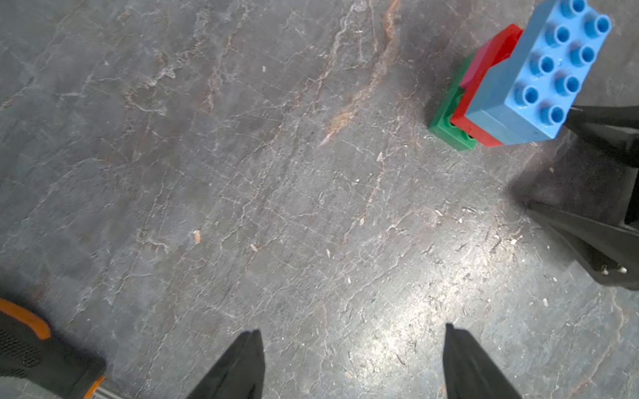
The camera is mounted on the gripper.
Query: Give me the range from the camera to the point at <418, 331>.
Result: Estimated at 9.6 inches.
Query: How far does the camera sit from the point at <420, 228>?
Result: Roughly 9.4 inches.
Query: Find the depth of the point at <625, 55>.
Result: Maybe 9.4 inches.
